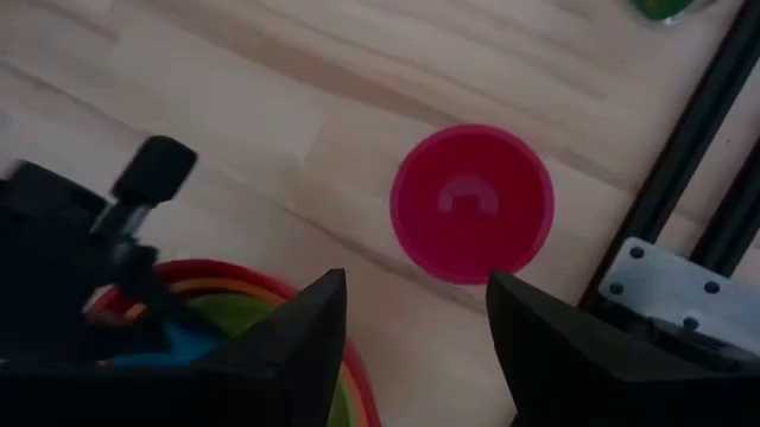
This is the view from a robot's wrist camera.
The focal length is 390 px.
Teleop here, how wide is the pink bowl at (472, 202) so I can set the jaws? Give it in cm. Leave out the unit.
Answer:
11.7
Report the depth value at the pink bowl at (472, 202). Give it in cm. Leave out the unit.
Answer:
31.0
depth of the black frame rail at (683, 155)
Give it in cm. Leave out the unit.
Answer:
27.9
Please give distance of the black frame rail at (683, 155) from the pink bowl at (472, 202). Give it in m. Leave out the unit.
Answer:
0.156
